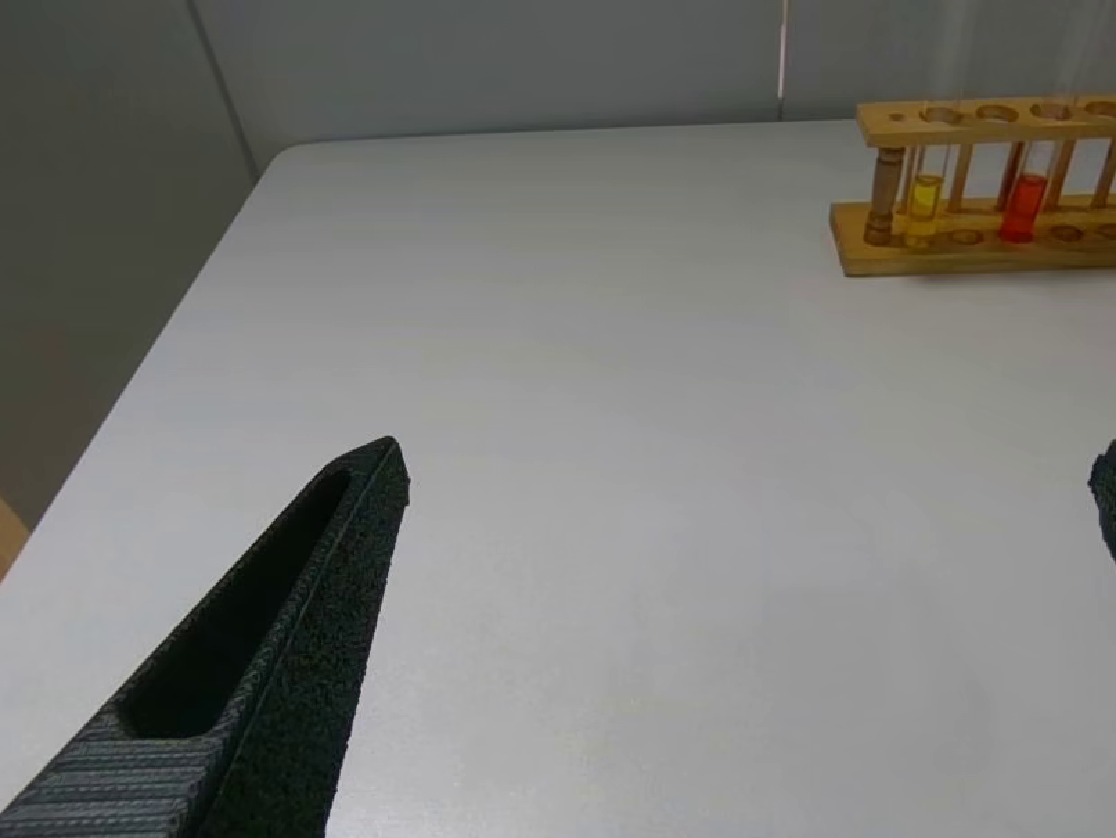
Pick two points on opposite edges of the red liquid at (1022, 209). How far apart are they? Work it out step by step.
Physical size ≈ 3.8 cm
Endpoints: (1014, 241), (1032, 173)
Apparent size = √((1032 − 1014)² + (241 − 173)²) = 70 px
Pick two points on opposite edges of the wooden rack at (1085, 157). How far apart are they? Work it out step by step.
Physical size ≈ 9.4 cm
Endpoints: (1083, 96), (1089, 267)
Apparent size = √((1089 − 1083)² + (267 − 96)²) = 171 px
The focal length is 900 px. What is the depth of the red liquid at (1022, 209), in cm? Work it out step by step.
Depth = focal length × physical size / apparent size = 900 × 3.8 / 70 = 48.9 cm
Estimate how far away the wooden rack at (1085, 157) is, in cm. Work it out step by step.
Depth = focal length × physical size / apparent size = 900 × 9.4 / 171 = 49.5 cm
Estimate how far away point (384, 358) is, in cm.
47.7
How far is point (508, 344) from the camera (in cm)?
48.2
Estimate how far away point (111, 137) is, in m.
0.671
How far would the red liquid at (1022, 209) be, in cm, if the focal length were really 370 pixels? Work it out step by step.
Depth = focal length × physical size / apparent size = 370 × 3.8 / 70 = 20.1 cm
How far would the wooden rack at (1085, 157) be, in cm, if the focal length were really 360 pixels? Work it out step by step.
Depth = focal length × physical size / apparent size = 360 × 9.4 / 171 = 19.8 cm
